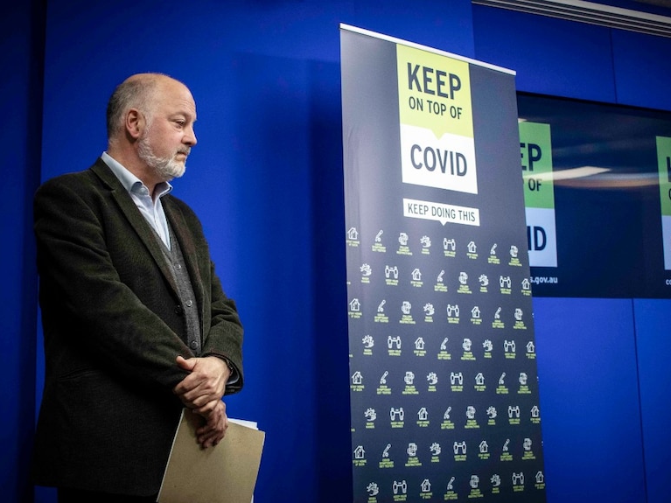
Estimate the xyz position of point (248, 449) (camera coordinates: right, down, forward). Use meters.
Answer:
(-0.24, 0.55, 2.04)

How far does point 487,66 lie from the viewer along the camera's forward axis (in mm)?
3846

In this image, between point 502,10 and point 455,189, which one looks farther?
point 502,10

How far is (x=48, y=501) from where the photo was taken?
3022 mm

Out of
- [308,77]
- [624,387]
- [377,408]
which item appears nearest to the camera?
[377,408]

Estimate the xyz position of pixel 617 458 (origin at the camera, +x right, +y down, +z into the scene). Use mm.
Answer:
(1740, 1281, 4517)

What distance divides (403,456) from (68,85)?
222cm

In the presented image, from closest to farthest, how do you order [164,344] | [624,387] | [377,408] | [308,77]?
[164,344], [377,408], [308,77], [624,387]

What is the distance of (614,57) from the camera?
5.03 m

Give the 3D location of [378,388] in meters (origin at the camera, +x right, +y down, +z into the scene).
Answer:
(0.18, 0.59, 3.15)

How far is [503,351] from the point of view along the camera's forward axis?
140 inches

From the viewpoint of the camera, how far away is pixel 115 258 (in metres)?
1.92

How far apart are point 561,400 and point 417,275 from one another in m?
1.65

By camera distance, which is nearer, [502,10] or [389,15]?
[389,15]

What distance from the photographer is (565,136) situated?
4.79 meters

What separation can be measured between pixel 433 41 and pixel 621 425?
8.62ft

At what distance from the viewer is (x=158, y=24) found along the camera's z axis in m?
3.53

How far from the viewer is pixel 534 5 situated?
4758 millimetres

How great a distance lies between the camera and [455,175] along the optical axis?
3.59m

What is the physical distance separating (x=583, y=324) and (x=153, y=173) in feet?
10.8

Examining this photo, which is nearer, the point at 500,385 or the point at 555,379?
the point at 500,385

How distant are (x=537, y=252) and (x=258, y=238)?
1911mm

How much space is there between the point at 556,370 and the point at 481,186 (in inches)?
57.1
